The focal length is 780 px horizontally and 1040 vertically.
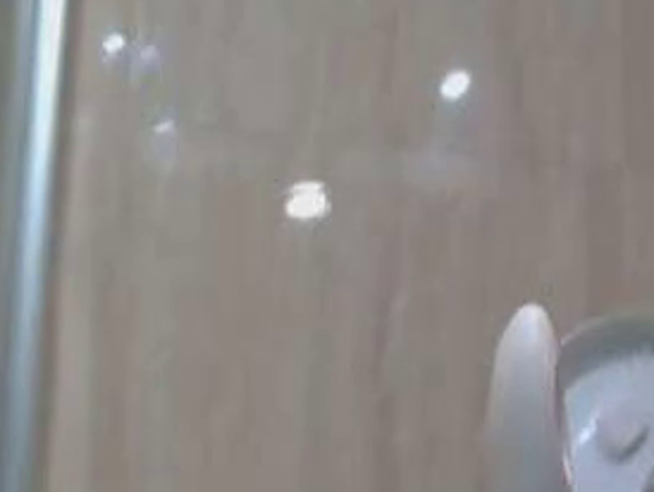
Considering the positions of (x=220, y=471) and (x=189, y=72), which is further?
(x=189, y=72)

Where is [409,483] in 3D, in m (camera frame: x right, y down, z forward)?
(0.088, 0.196, 0.848)

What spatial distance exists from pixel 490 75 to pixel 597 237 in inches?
8.10

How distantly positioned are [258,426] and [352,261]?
0.582ft

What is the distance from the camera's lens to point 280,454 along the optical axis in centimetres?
85.3

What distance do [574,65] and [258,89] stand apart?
398 millimetres

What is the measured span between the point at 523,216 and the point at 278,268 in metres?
0.299

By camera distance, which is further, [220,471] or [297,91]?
[297,91]

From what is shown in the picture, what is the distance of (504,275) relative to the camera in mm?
922

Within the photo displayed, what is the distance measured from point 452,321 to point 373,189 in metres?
0.151

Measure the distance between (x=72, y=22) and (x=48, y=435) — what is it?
0.355 metres

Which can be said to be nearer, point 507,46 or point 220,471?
point 220,471

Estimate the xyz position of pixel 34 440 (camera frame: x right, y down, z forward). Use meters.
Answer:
(-0.289, 0.150, 0.844)

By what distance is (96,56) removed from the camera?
97.8 cm

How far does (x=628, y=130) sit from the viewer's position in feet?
3.200

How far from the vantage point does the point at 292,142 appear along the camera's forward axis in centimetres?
95.8

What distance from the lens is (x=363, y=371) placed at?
0.884 m

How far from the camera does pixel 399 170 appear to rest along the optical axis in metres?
0.953

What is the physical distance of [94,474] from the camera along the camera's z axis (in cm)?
84.2

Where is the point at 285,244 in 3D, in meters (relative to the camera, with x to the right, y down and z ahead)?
(-0.046, 0.000, 0.923)

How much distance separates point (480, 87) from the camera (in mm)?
984
